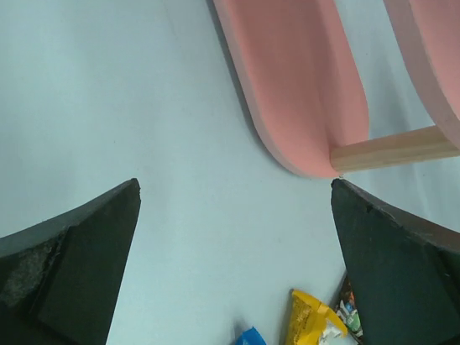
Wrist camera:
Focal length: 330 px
- what depth is the pink board @ [290, 50] at
- 36.9 centimetres
- How far is the yellow bag @ [311, 313] from the end of the gripper fingers?
- 24.7 centimetres
